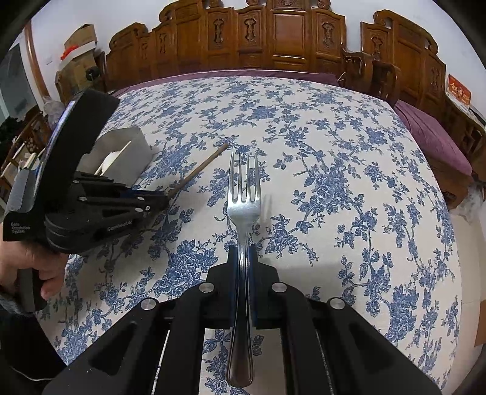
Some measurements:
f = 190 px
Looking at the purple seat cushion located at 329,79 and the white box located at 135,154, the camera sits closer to the white box.
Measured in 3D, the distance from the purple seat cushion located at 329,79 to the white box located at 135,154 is 105 cm.
